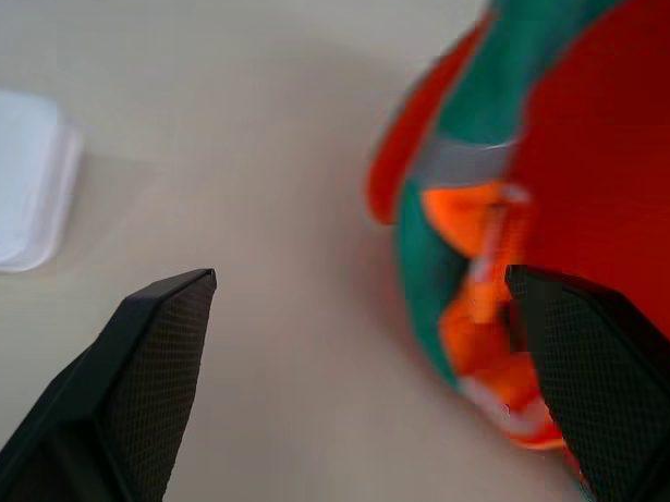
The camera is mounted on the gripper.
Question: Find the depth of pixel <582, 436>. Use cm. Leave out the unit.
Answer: 7.4

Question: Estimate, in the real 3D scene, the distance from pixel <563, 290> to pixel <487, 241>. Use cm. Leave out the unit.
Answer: 5.3

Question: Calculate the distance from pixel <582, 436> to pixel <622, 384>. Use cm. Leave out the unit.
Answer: 1.4

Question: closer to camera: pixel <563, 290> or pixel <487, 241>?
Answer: pixel <563, 290>

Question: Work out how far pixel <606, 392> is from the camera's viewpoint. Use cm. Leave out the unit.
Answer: 6.9

